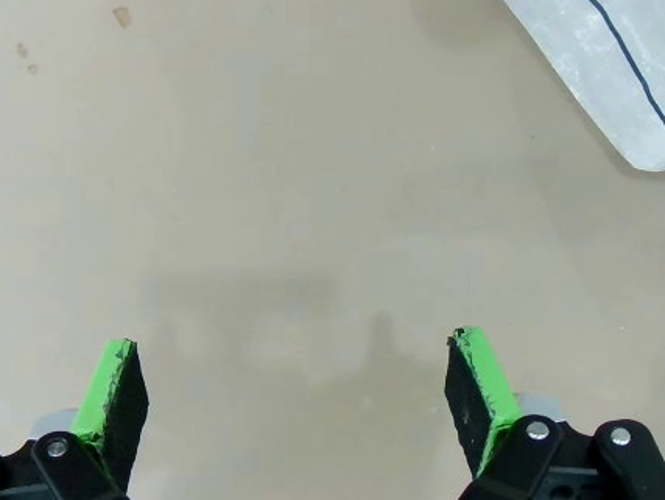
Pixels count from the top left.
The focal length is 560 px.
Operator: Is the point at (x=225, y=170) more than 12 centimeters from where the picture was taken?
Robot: Yes
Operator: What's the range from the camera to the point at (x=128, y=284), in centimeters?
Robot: Estimated at 25.2 centimeters.
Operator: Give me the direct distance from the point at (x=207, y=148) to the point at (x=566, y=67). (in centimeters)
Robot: Close to 17.3 centimeters.
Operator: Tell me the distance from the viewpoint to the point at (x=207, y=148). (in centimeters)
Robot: Around 25.2 centimeters.
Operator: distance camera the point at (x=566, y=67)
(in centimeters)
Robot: I'd estimate 24.1 centimeters.
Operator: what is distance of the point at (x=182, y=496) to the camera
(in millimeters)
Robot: Somewhere near 249 millimeters.
